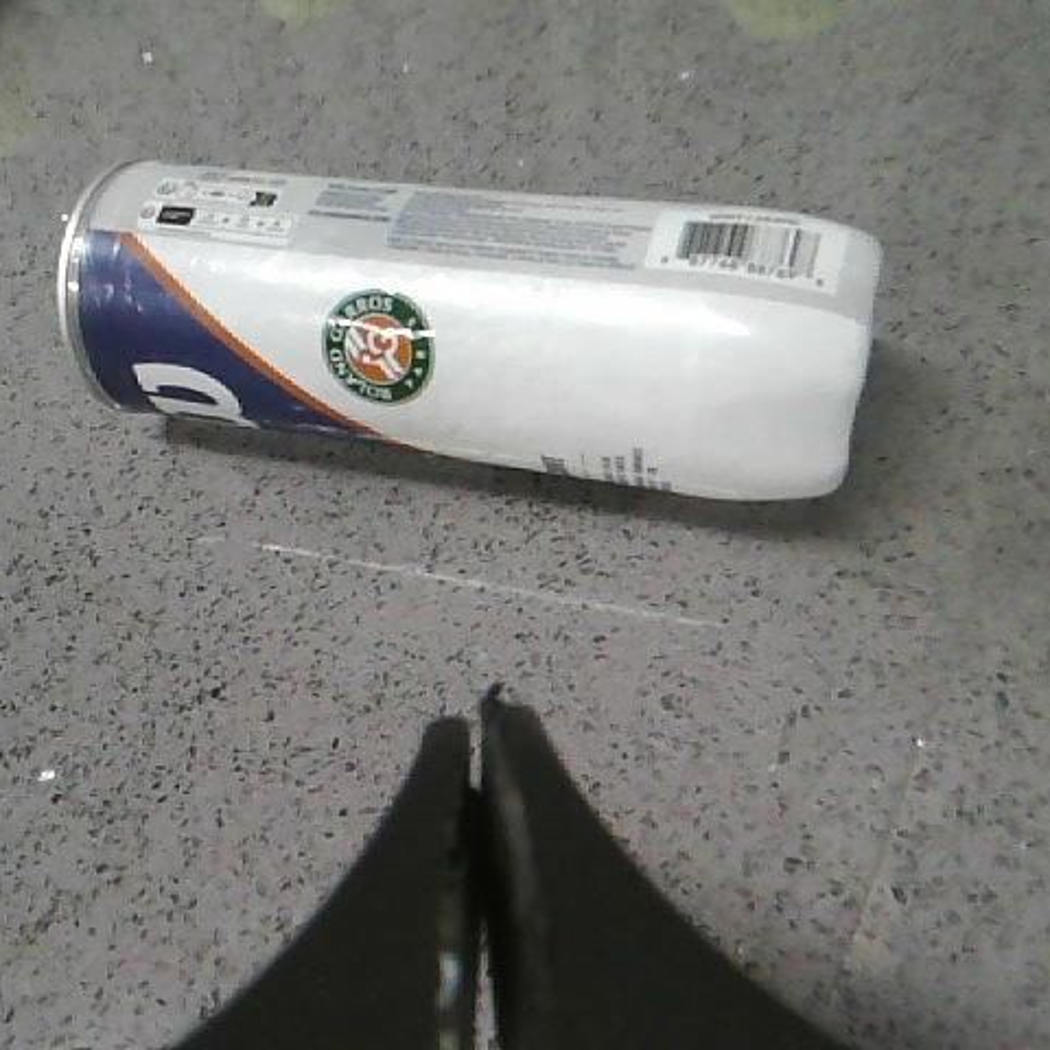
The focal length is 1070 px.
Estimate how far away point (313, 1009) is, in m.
0.065
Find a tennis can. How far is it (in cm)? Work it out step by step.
Pixel: (677, 348)
Endpoints: (60, 278), (864, 367)
Span in the image = √((864 - 60)² + (367 - 278)²) = 809 px
Real span ≈ 21.1 cm
Depth = focal length · real span / span in the image = 1070 · 21.1 / 809 = 27.9 cm
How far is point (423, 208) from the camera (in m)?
0.285
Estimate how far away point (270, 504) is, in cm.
32.2
